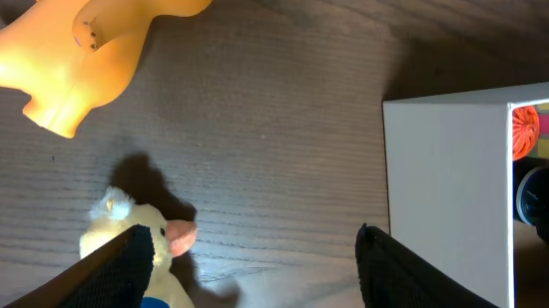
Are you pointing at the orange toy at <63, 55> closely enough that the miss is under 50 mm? no
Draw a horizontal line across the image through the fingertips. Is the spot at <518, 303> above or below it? below
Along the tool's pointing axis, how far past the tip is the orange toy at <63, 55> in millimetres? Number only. 75
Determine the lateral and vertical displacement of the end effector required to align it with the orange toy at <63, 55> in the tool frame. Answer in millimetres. left: 85 / up: 38
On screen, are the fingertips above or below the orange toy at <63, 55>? below
